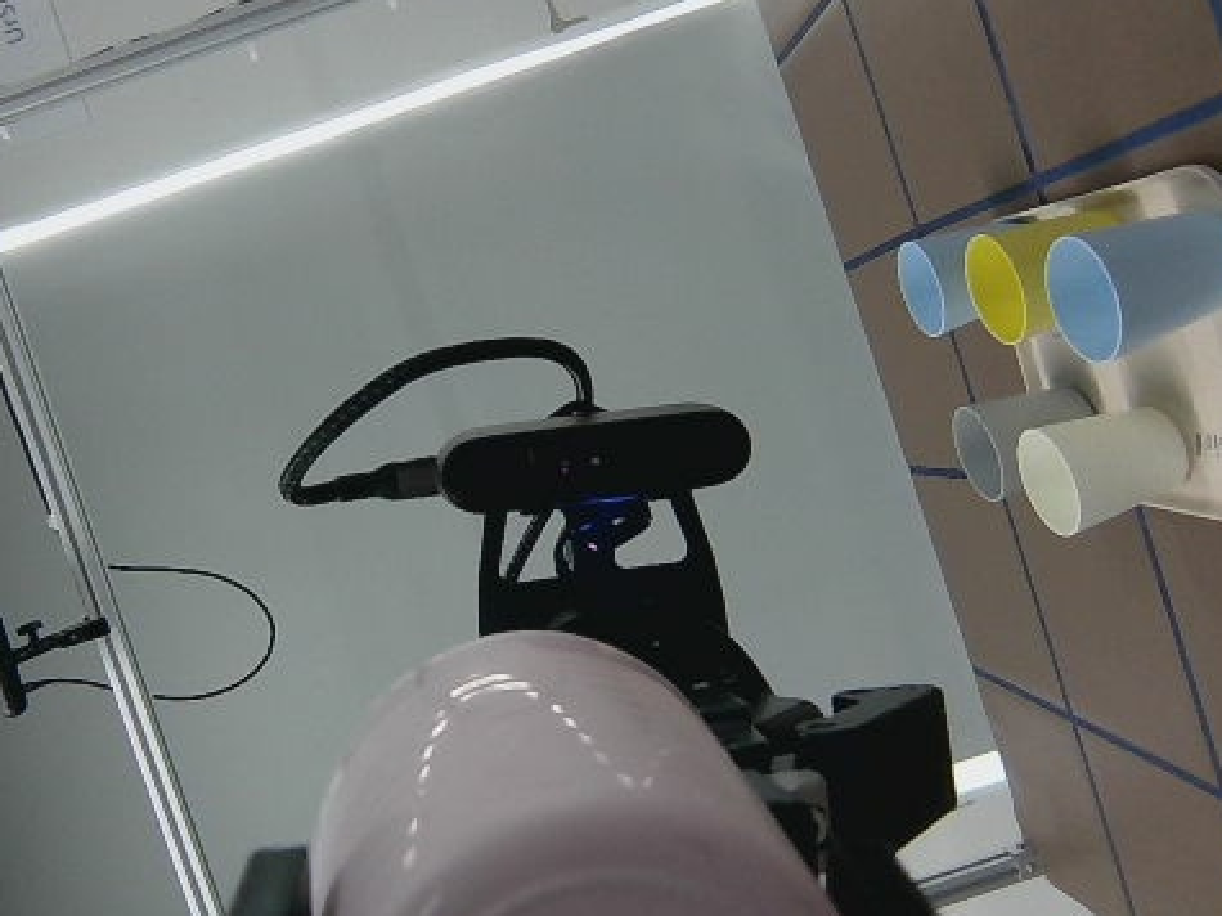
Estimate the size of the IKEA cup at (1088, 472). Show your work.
Actual size ~ 10.7 cm
Edges: (1025, 488), (1186, 450)
Size in the image = sqrt((1186 - 1025)**2 + (488 - 450)**2) = 165 px
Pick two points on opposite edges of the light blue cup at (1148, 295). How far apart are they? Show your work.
Actual size ~ 6.7 cm
Edges: (1133, 222), (1158, 337)
Size in the image = sqrt((1158 - 1133)**2 + (337 - 222)**2) = 118 px
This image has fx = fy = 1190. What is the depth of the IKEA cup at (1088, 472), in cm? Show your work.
Depth = focal length * actual size / size in the image = 1190 * 10.7 / 165 = 77.2 cm
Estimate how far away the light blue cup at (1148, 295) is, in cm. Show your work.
Depth = focal length * actual size / size in the image = 1190 * 6.7 / 118 = 67.6 cm
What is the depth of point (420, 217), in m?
2.326
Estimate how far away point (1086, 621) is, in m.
1.028
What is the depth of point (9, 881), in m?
2.429
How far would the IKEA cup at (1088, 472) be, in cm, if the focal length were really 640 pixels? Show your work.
Depth = focal length * actual size / size in the image = 640 * 10.7 / 165 = 41.5 cm
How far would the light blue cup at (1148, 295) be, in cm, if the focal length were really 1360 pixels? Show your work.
Depth = focal length * actual size / size in the image = 1360 * 6.7 / 118 = 77.2 cm
